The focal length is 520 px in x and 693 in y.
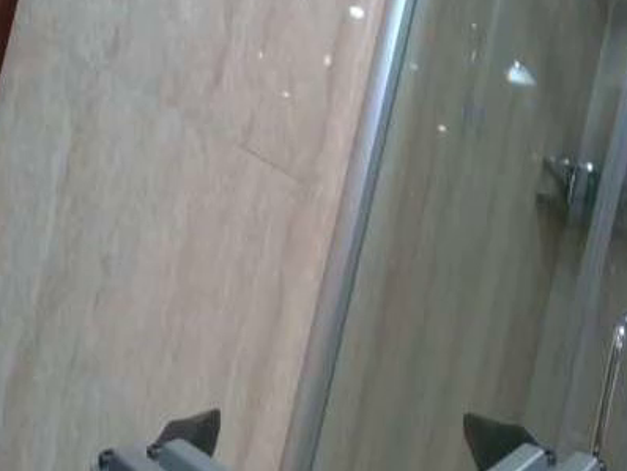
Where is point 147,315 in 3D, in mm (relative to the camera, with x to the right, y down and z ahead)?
(-201, 73, 623)

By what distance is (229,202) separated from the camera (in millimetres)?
681

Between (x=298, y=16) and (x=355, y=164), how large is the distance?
18.8 cm

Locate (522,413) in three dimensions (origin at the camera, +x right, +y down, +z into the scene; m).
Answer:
(0.238, 0.152, 0.582)

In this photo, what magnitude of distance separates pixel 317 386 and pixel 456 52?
0.425 m

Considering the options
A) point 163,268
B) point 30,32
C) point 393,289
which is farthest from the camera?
point 393,289

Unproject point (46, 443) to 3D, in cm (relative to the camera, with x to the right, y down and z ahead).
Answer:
(-29.3, 17.1, 56.0)

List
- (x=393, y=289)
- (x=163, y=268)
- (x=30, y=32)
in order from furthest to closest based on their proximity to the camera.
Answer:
(x=393, y=289) → (x=163, y=268) → (x=30, y=32)

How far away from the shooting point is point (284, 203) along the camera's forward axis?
2.430 ft

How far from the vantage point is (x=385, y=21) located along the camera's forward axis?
83.0cm

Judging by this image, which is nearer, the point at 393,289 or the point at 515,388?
the point at 515,388

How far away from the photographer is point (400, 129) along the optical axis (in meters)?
0.799

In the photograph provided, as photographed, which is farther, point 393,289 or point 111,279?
point 393,289

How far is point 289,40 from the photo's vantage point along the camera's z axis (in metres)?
0.720

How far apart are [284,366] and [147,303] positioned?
233 mm

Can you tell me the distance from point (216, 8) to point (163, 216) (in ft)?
0.669

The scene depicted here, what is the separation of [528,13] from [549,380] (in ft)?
1.212

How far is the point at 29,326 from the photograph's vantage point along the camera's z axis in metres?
0.538

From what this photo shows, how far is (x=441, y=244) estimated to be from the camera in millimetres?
701

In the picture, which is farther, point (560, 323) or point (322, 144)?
point (322, 144)

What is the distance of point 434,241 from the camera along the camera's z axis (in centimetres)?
71.1

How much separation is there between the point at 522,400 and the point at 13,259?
0.559 metres

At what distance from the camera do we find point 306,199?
767mm
